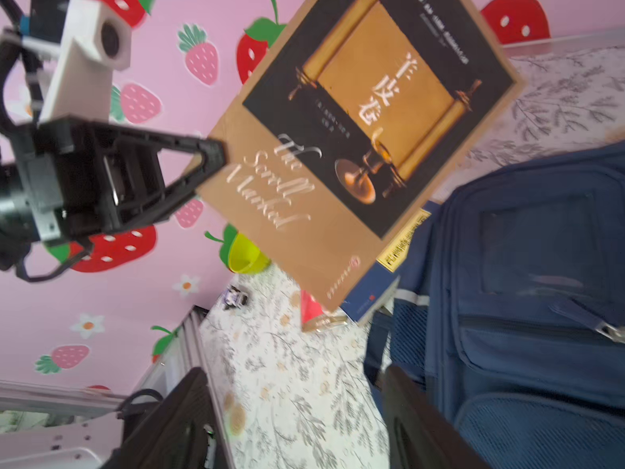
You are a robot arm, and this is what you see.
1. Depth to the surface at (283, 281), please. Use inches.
~20.1 inches.
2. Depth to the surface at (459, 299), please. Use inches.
~10.3 inches.
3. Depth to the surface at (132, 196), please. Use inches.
~6.7 inches.
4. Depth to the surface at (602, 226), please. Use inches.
~8.7 inches.
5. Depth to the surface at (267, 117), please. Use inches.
~7.0 inches.
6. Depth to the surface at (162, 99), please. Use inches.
~19.0 inches.
